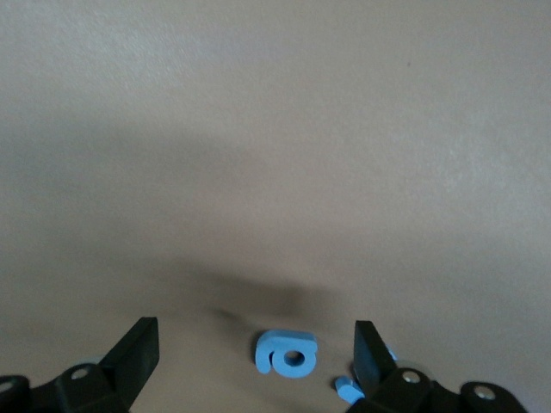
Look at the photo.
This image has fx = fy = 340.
I'm trying to aim at the blue a-like letter seen at (276, 343) — tell me the sideways and up/down shift.
Go 0.4 inches to the right and 0.4 inches down.
Along the approach direction, how far is the blue a-like letter seen at (276, 343) past the fingertips?
The blue a-like letter seen at (276, 343) is 0.6 inches ahead.
